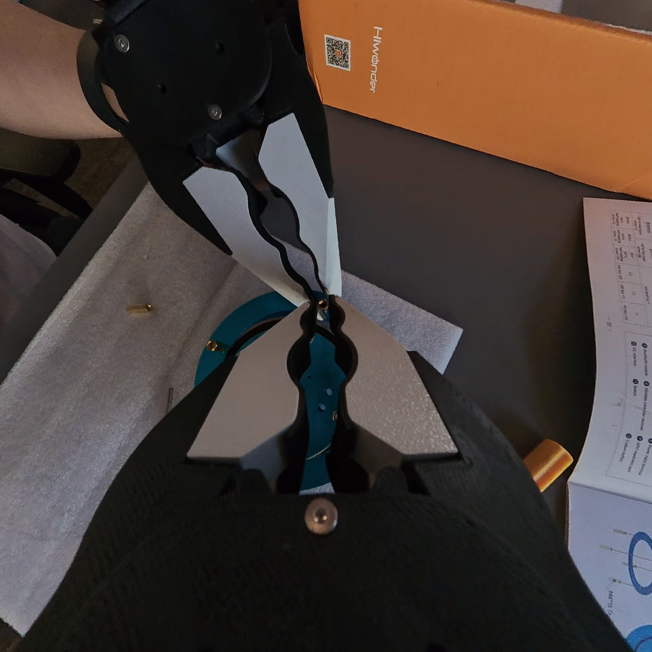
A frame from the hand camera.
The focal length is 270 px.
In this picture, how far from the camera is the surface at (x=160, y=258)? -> It's roughly 21.7cm from the lens.
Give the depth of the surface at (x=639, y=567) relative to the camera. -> Its depth is about 15.8cm.
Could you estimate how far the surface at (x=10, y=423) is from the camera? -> Its depth is about 19.8cm.
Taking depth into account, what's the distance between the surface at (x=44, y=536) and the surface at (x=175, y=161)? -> About 25.3cm, straight-line.
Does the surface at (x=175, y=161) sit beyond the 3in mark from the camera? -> yes
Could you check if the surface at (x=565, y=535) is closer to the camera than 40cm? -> yes
